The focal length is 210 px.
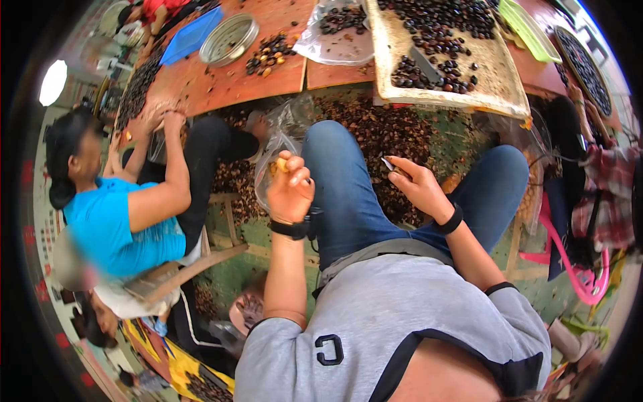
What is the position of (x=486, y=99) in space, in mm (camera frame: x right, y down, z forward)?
(389, -266, 374)

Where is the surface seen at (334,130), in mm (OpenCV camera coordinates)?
(-3, -162, 442)

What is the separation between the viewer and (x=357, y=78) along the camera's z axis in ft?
1.521

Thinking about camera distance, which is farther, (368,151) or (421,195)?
(368,151)

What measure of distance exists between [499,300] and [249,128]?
104.0 centimetres

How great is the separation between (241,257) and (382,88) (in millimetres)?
981

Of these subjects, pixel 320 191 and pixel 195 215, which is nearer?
pixel 320 191

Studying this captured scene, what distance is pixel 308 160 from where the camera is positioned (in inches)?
17.48

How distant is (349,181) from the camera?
0.442m

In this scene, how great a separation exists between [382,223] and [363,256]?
0.107 m

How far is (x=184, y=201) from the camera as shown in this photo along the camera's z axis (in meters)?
0.422

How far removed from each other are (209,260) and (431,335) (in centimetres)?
79.0

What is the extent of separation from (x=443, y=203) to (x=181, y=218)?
71.2cm

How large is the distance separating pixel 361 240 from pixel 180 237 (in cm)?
58.3

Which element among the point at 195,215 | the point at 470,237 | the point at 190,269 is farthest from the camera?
the point at 190,269

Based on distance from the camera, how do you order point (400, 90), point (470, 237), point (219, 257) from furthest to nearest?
point (219, 257)
point (400, 90)
point (470, 237)

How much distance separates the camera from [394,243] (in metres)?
0.399

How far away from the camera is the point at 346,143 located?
44.9cm

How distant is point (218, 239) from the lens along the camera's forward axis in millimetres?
1002

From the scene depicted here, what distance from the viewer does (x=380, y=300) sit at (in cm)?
22.8

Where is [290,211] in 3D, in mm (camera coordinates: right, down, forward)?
(-82, 16, 372)

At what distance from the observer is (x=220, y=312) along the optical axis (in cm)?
103.8

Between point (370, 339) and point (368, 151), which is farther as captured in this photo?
point (368, 151)
